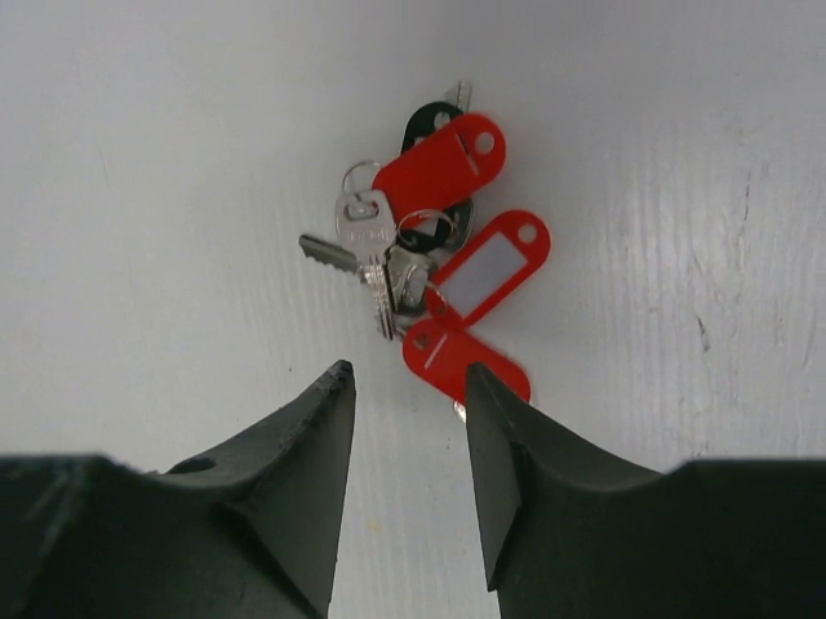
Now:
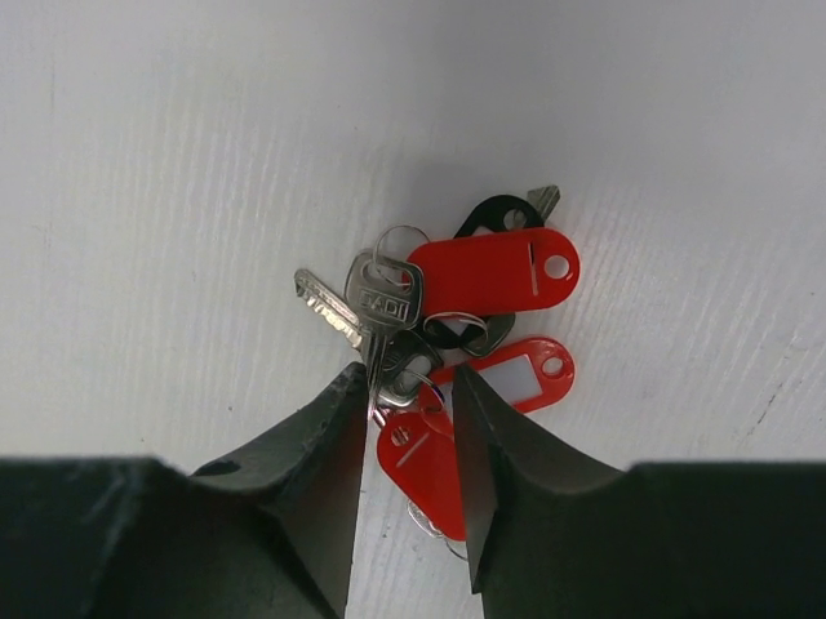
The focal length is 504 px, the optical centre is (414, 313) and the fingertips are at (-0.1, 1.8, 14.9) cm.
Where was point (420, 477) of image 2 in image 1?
[448, 373]
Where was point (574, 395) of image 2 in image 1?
[557, 252]
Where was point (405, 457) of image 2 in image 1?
[431, 358]
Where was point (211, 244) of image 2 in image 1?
[233, 239]
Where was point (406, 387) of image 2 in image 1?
[415, 296]
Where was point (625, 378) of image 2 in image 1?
[596, 221]
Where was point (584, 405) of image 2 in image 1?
[570, 259]
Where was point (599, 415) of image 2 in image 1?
[590, 265]
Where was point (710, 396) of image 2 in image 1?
[685, 211]
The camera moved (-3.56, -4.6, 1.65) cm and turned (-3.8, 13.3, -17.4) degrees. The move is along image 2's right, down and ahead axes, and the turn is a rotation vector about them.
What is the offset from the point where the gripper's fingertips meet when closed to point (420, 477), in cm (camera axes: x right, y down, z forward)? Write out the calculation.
Same point in image 1: (448, 373)
Lens distortion: small
Corrected for the turn = (448, 373) rotated by (3.8, -13.3, 17.4) degrees = (317, 330)
Disparity in y = 330 − 477 = -147 px
Pixels from centre = 330 − 313 = 17 px
Depth = (focal length × move down − pixels from centre × move ahead) / disparity = (504 × (-4.6) − 17 × 1.65) / (-147) = (-2318.4 − 28.05) / (-147) = -2346.45 / (-147) = 16.0 cm
Right of the camera = (x − centre x) × depth / focal length = (420 − 414) × 16.0 / 504 = 0.2 cm
Down from the camera = (y − centre y) × depth / focal length = (477 − 313) × 16.0 / 504 = 5.2 cm
Offset = (right, down, depth) − fingertips = (0.2, 5.2, 16.0) − (-0.1, 1.8, 14.9) = (0.3, 3.4, 1.1) cm
Between the fingers? no
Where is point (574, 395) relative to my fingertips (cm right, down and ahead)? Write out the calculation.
Same point in image 1: (557, 252)
Lens distortion: small
Corrected for the turn = (557, 252) rotated by (3.8, -13.3, 17.4) degrees = (455, 248)
Disparity in y = 248 − 395 = -147 px
Pixels from centre = 248 − 313 = -65 px
Depth = (focal length × move down − pixels from centre × move ahead) / disparity = (504 × (-4.6) − (-65) × 1.65) / (-147) = (-2318.4 − (-107.25)) / (-147) = -2211.15 / (-147) = 15.0 cm
Right of the camera = (x − centre x) × depth / focal length = (574 − 414) × 15.0 / 504 = 4.8 cm
Down from the camera = (y − centre y) × depth / focal length = (395 − 313) × 15.0 / 504 = 2.4 cm
Offset = (right, down, depth) − fingertips = (4.8, 2.4, 15.0) − (-0.1, 1.8, 14.9) = (4.9, 0.6, 0.1) cm
Between the fingers? maybe
